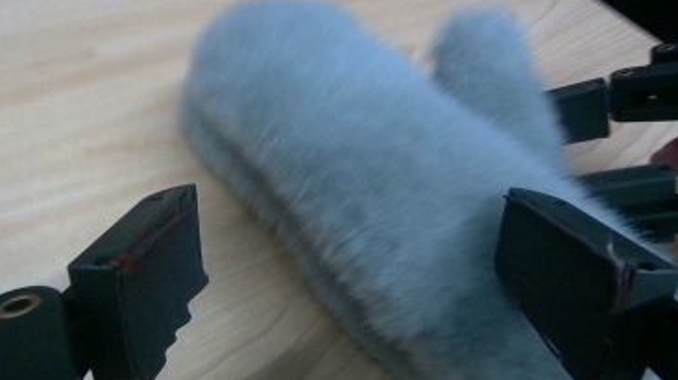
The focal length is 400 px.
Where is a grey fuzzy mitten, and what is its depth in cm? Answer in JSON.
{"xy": [374, 155], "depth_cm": 12.2}
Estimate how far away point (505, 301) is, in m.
0.110
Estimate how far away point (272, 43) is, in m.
0.142
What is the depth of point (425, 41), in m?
0.255
